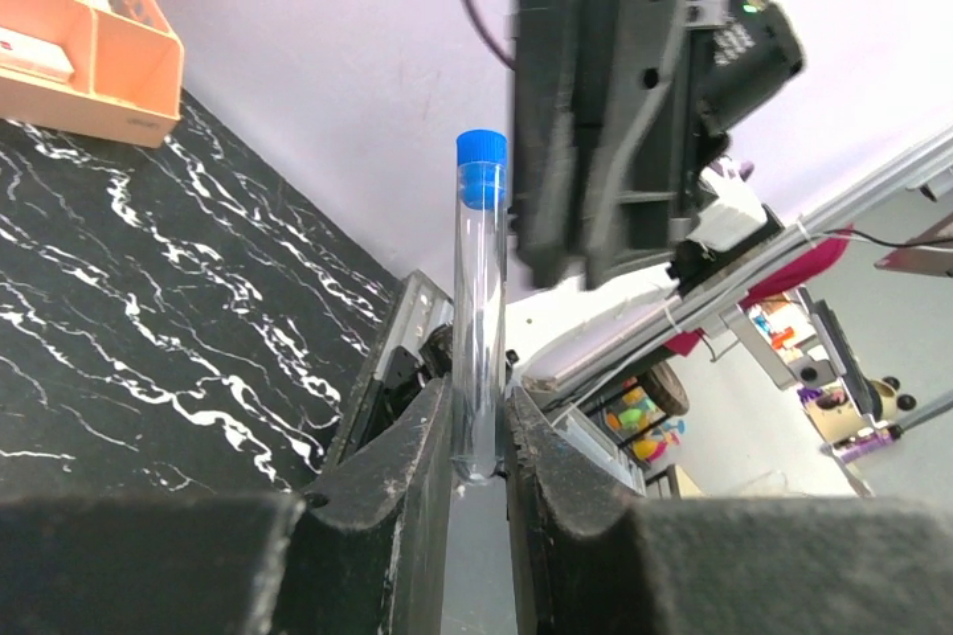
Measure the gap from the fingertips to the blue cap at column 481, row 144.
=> 0.063 m.
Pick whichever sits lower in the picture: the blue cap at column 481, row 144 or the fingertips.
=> The fingertips.
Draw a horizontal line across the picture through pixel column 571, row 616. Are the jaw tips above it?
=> Yes.
